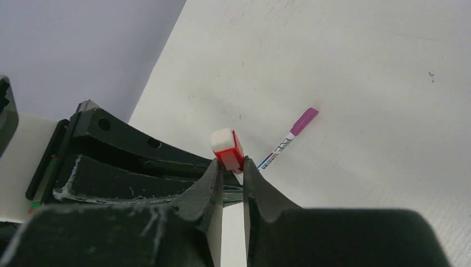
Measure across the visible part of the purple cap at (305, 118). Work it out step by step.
Actual span ≈ 4.1 cm
Edges: (292, 133), (315, 109)
Apparent span = √((315 − 292)² + (133 − 109)²) = 33 px
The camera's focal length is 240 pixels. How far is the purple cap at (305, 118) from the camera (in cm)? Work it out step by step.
Depth = focal length × actual span / apparent span = 240 × 4.1 / 33 = 29.8 cm
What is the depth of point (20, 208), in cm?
11.3
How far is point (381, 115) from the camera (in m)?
0.260
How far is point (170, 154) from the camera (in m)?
0.161
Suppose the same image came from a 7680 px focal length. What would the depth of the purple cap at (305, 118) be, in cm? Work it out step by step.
Depth = focal length × actual span / apparent span = 7680 × 4.1 / 33 = 954.2 cm
